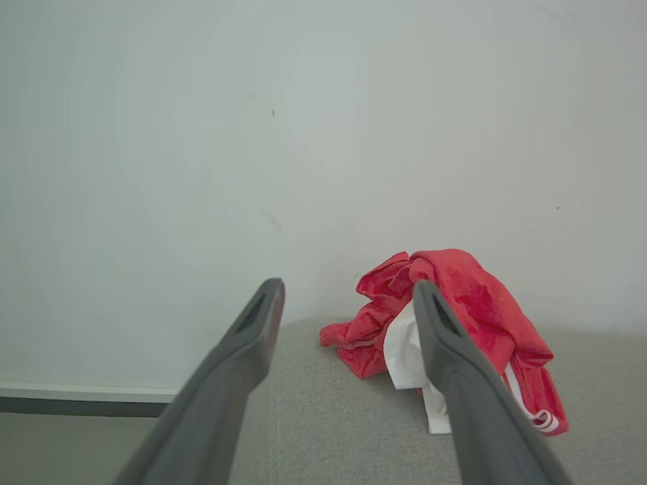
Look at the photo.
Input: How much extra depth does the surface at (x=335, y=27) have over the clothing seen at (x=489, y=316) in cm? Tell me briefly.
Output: Looks like 19.9 centimeters.
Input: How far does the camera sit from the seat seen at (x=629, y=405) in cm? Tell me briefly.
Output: The depth is 33.0 centimeters.
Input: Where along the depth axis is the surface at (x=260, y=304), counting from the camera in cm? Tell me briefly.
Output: That's 9.5 centimeters.
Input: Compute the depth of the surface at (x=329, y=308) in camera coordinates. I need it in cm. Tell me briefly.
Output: I'd say 61.8 centimeters.
